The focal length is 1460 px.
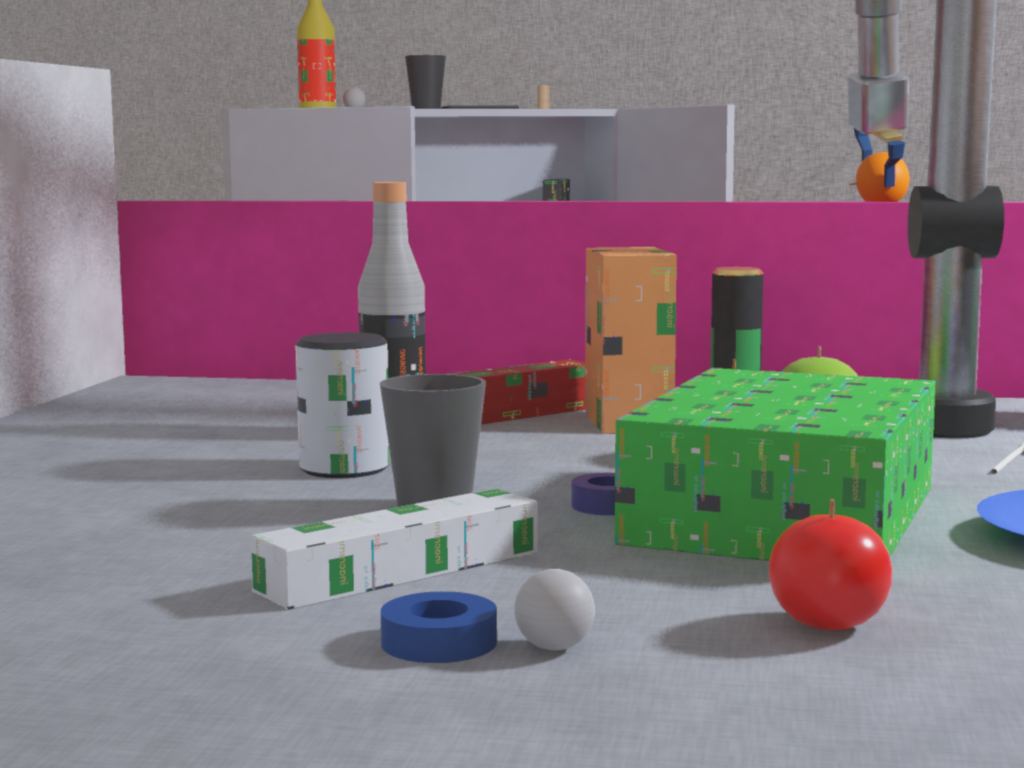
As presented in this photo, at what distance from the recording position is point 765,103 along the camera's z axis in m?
4.053

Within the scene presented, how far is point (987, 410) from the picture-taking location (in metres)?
1.321

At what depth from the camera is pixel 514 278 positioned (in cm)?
165.3

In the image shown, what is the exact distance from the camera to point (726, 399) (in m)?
1.038

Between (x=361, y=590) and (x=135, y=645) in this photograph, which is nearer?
(x=135, y=645)

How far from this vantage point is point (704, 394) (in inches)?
41.70

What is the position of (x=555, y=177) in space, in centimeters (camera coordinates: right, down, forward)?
(8.7, -41.4, 293.6)

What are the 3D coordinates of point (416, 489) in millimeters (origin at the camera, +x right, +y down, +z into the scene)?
(-69, 76, 1051)

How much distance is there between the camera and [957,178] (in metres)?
1.295

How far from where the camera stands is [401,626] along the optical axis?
76.3 centimetres

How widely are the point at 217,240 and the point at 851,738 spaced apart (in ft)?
3.958

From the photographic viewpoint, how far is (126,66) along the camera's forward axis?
17.029 ft

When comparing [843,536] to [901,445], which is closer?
[843,536]

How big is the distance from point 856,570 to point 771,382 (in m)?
0.345

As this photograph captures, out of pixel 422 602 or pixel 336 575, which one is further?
pixel 336 575

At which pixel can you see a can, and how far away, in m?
(341, 404), 1.164 m

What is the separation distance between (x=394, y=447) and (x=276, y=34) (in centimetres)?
403.7

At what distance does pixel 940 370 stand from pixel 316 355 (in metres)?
0.569
